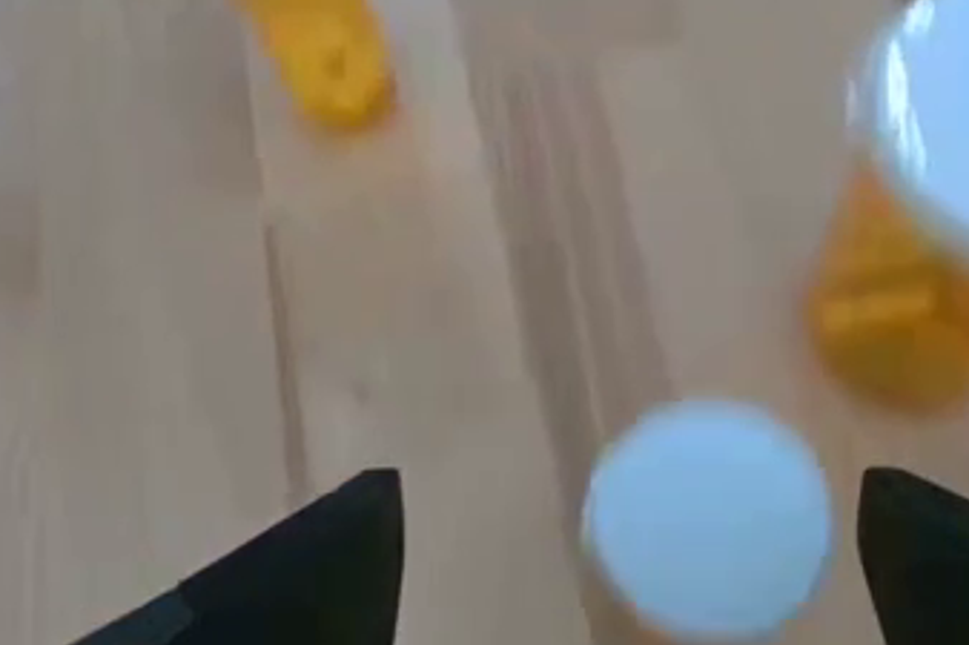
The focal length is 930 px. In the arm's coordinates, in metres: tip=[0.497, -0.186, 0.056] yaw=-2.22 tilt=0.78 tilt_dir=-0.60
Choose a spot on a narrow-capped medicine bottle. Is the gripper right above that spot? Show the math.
Narrow-capped medicine bottle: at (709, 517)
Where the gripper would land: (638, 514)
Gap right in the picture: about 0.007 m
Gap up in the picture: about -0.002 m
Picture right, in the arm's axes = (cos(yaw), sin(yaw)) = (cos(-2.22), sin(-2.22)) = (-0.605, -0.797)
Picture up, in the arm's axes = (-sin(yaw), cos(yaw)) = (0.797, -0.605)
Move = gap right * picture right + gap up * picture up = 0.007 * (-0.605, -0.797) + (-0.002) * (0.797, -0.605) = (-0.006, -0.004) m
New position = tip + move = (0.497, -0.186) + (-0.006, -0.004) = (0.491, -0.190) m
Distance to move = sqrt((-0.006)^2 + (-0.004)^2) = 0.007 m
Lined up (within 0.02 m)? 0.007 < 0.02, so yes
